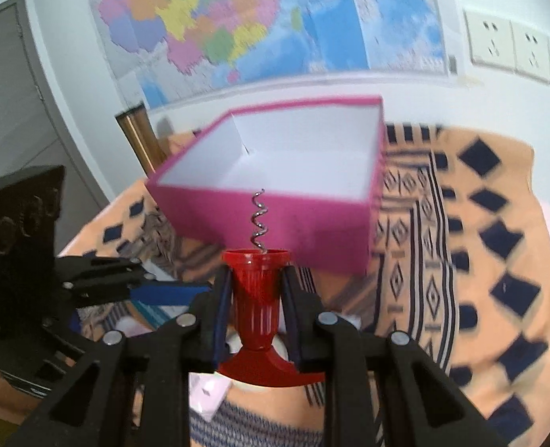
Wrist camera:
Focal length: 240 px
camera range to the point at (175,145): 0.618m
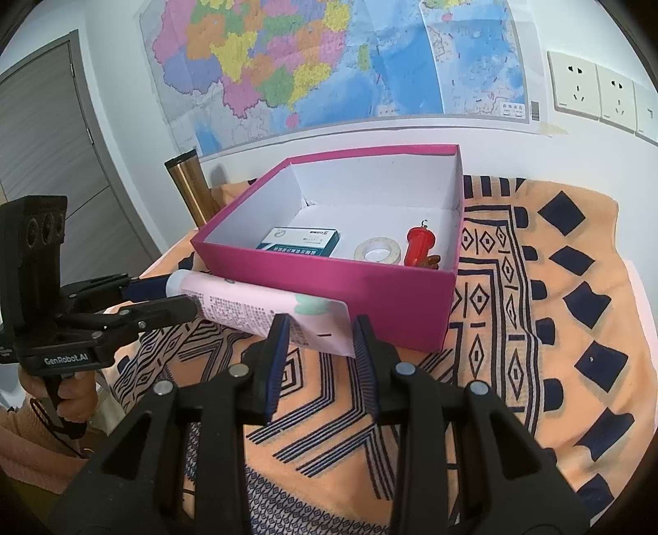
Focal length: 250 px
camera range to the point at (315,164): 0.409m
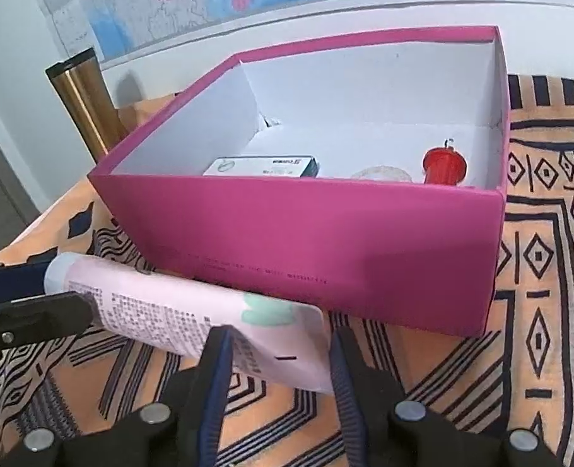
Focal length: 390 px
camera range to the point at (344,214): 0.180m
